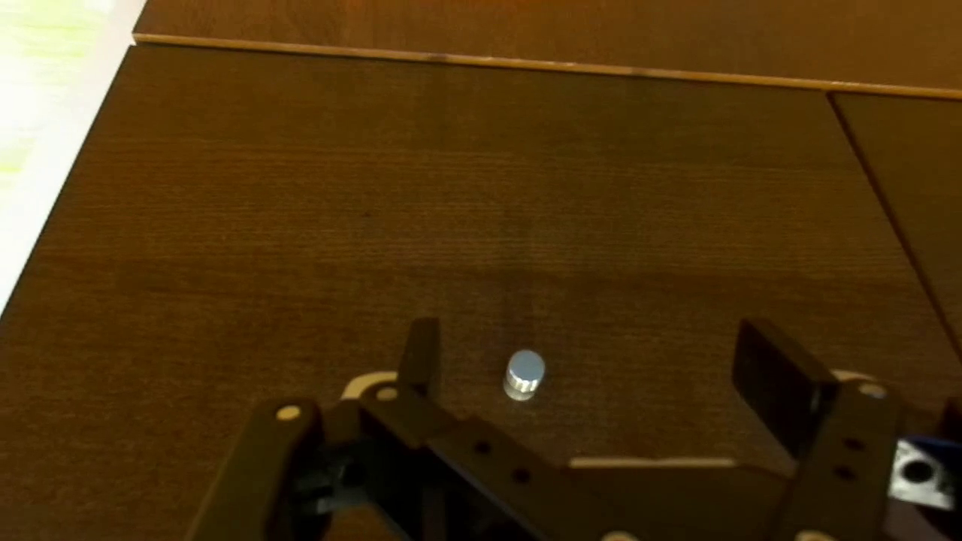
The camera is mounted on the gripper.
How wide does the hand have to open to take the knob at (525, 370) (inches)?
0.5
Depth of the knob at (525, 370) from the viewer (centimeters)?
18.2
